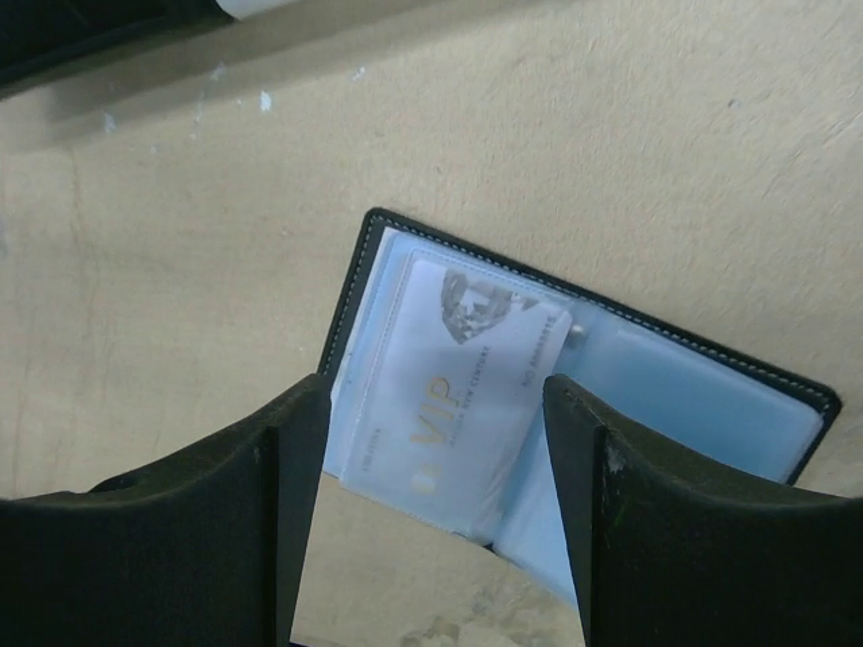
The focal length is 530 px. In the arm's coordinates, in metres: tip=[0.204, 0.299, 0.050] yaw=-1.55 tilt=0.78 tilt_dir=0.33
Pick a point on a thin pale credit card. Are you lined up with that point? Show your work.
Thin pale credit card: at (452, 405)
Going straight down, the gripper lands at: (466, 361)
Gap right in the picture ≈ -0.005 m
Gap up in the picture ≈ -0.017 m
Picture right, in the arm's axes = (cos(yaw), sin(yaw)) = (cos(-1.55), sin(-1.55)) = (0.021, -1.000)
Picture up, in the arm's axes = (-sin(yaw), cos(yaw)) = (1.000, 0.021)
Move = gap right × picture right + gap up × picture up = -0.005 × (0.021, -1.000) + (-0.017) × (1.000, 0.021) = (-0.017, 0.005) m
Target = tip + move = (0.204, 0.299) + (-0.017, 0.005) = (0.187, 0.304) m
Length of the move = √((-0.017)² + 0.005²) = 0.018 m
Lined up (within 0.02 m)? 0.018 < 0.02, so yes
